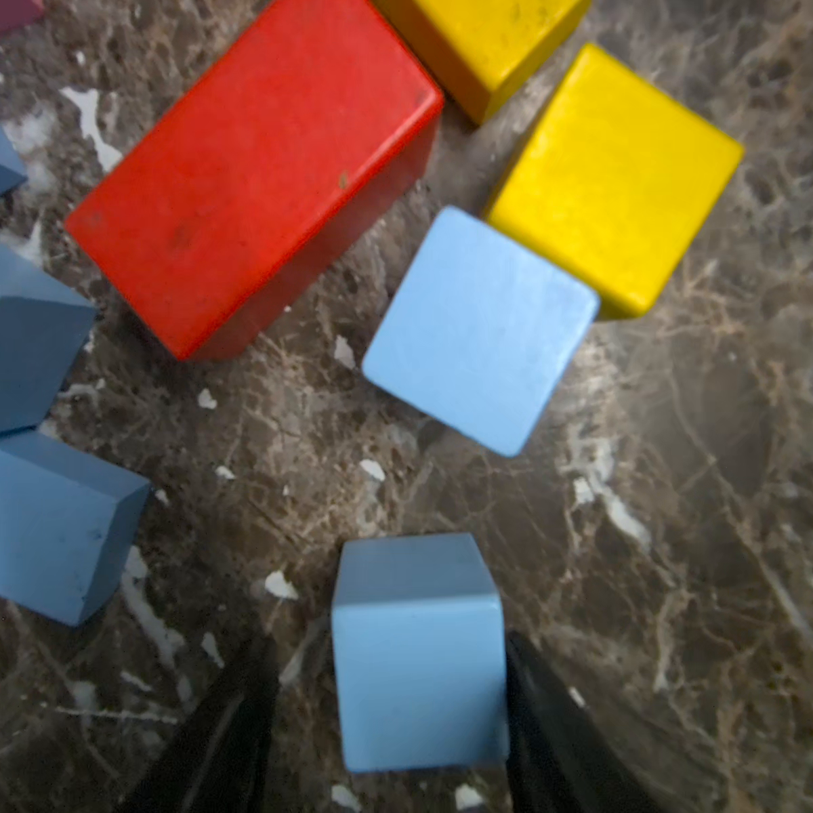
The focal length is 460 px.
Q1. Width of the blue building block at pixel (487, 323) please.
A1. 3 cm

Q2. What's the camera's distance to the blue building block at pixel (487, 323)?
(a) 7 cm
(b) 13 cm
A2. a

